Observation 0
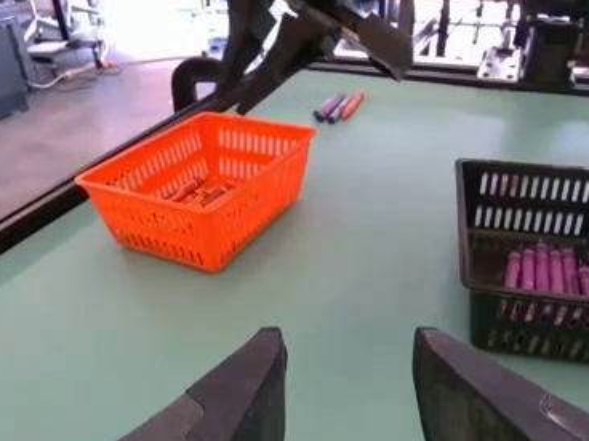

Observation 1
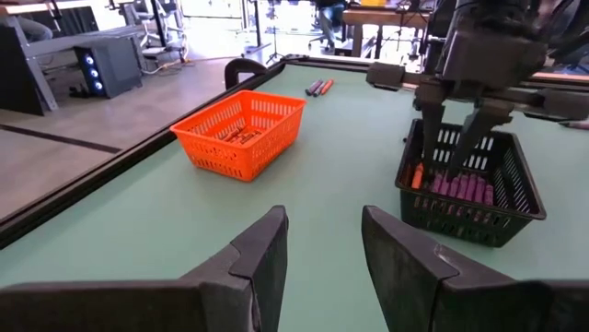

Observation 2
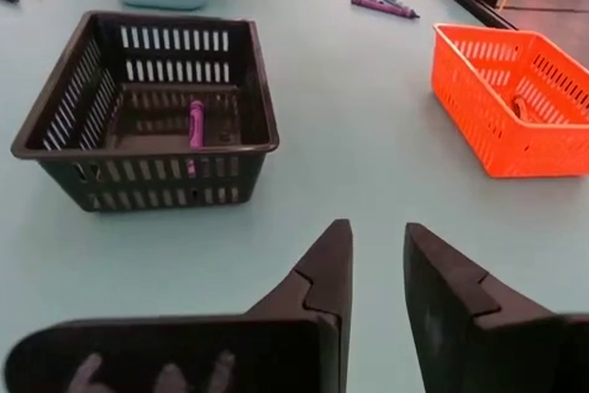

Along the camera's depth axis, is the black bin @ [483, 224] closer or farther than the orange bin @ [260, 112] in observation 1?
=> Closer
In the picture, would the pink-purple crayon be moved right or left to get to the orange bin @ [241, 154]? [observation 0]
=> Left
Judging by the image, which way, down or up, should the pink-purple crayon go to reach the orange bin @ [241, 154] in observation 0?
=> Up
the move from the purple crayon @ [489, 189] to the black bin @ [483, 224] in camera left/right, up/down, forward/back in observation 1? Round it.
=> 5 centimetres left, 3 centimetres down, 6 centimetres back
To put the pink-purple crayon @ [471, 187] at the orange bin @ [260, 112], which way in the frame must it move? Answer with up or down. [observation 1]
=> Up
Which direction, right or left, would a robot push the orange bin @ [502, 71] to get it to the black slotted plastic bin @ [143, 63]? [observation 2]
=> Left
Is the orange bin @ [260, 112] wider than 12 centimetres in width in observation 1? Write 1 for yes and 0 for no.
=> 1
